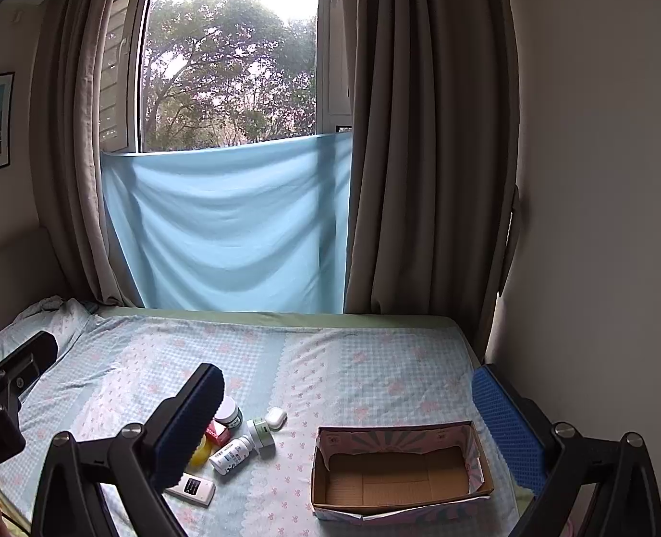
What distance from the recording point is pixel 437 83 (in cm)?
75.0

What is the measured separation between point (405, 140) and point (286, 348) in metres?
0.74

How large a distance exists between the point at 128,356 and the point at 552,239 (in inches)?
54.94

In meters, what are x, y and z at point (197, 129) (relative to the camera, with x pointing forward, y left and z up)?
(1.065, 0.570, 0.595)

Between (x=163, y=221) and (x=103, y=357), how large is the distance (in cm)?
66.3

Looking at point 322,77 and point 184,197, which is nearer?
point 322,77

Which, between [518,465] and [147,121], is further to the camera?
[147,121]

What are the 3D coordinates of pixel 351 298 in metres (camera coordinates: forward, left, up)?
(1.086, -0.079, -0.111)

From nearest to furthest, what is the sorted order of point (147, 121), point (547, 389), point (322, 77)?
1. point (547, 389)
2. point (322, 77)
3. point (147, 121)

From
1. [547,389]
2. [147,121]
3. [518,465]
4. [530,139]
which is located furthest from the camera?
[147,121]

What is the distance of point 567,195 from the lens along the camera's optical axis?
560 millimetres

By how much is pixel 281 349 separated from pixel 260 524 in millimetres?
547

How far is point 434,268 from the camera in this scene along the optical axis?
1022 millimetres

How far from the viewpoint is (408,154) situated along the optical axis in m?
0.84

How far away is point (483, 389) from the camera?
9.8 centimetres

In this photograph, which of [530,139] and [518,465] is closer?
[518,465]

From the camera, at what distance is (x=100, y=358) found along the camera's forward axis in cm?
80.0

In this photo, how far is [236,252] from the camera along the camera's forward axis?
1236 millimetres

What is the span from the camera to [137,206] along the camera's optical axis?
1164mm

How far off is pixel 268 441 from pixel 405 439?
297mm

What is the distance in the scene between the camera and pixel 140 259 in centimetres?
127.4

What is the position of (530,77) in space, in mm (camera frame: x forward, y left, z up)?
(615, -608, 613)

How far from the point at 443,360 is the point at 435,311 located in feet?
1.02
